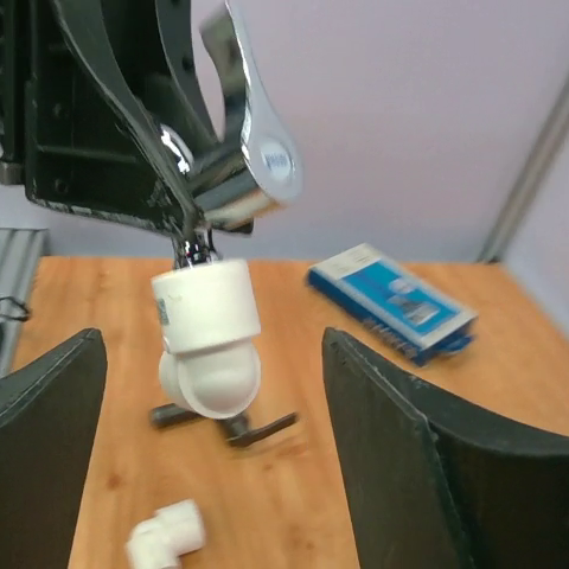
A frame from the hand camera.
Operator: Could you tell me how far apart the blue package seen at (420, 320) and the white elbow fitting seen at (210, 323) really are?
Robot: 51.6 cm
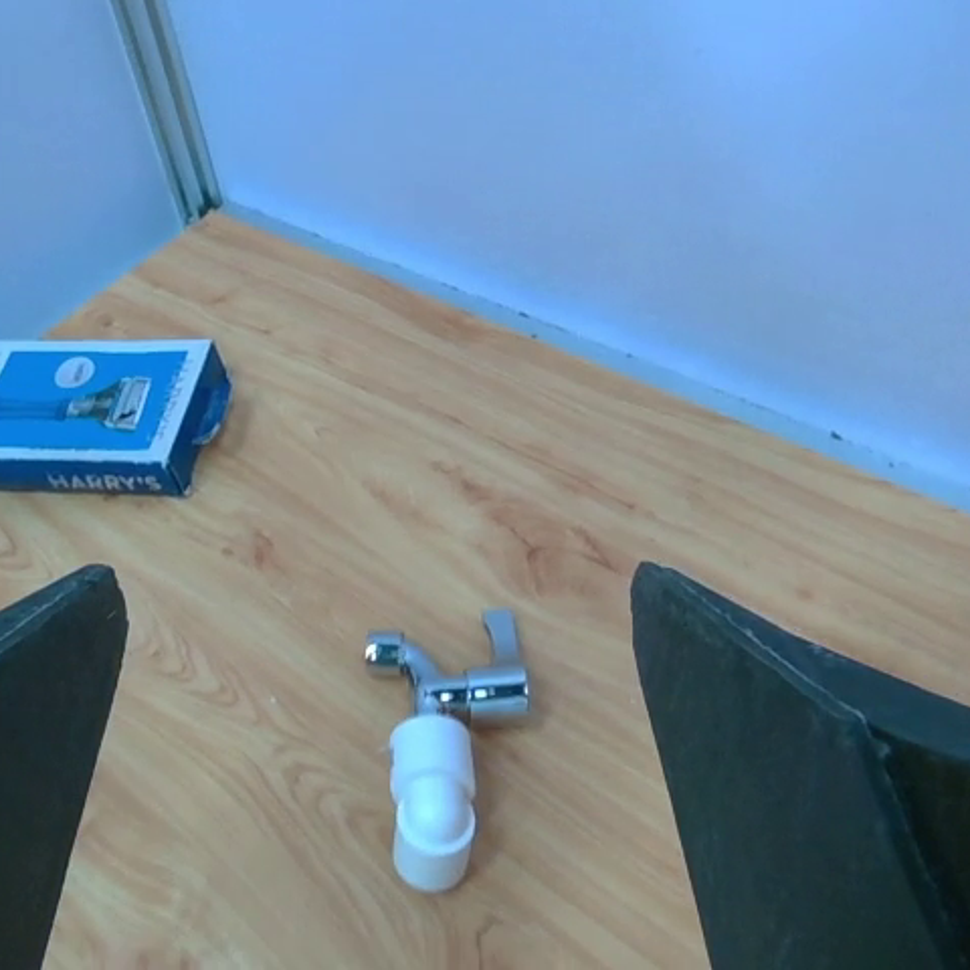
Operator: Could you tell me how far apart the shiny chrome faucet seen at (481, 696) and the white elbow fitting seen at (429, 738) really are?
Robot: 4.0 cm
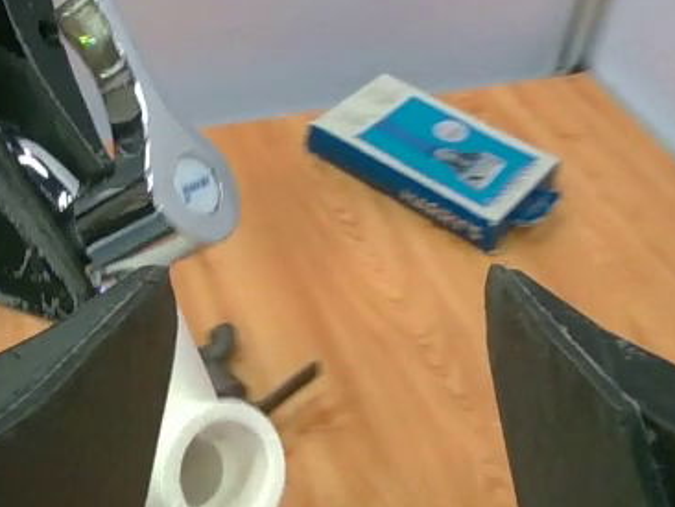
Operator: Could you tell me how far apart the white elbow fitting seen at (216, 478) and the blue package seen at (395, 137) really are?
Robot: 51.2 cm
